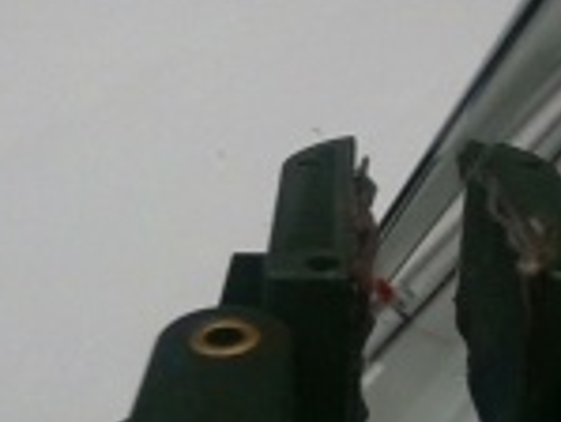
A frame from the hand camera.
Let me know the depth of the point at <126, 99>. [cm]
29.8

So how far away from us is the point at <144, 295> in this picture (cm)?
22.6

Between the point at <416, 137> and the point at <126, 99>, how far is it (cm)?
10.5

What is the depth value of the point at <216, 333> (cm)?
7.3

At what distance from the camera does the point at <186, 367> appear (cm)?
6.8

Could you estimate how far the point at <416, 137> is from the camera (cm)?
27.1

Checking: how far is the point at <144, 295> from the point at <212, 62> (cm)?
12.1

